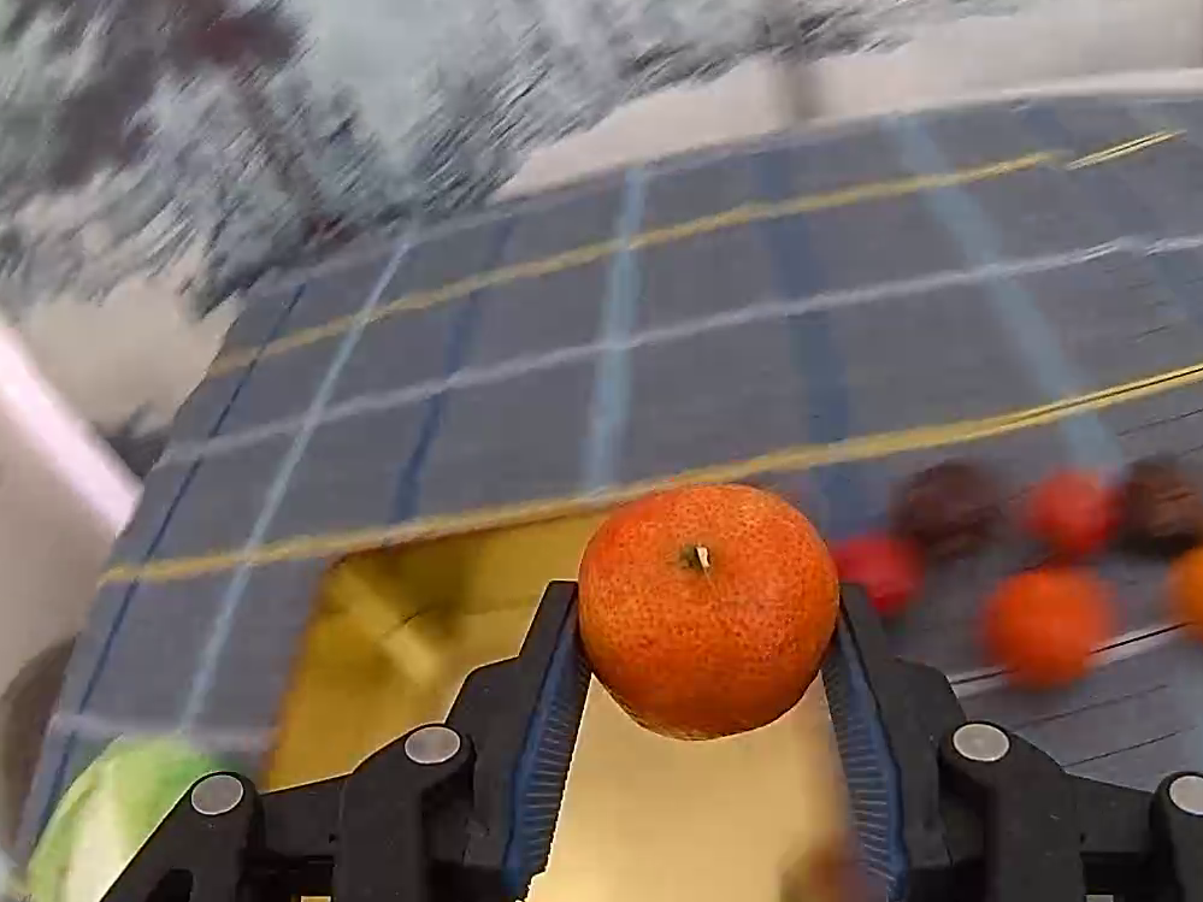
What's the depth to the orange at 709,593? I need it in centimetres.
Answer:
9.6 cm
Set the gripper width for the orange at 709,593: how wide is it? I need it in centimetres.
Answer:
3.6 cm
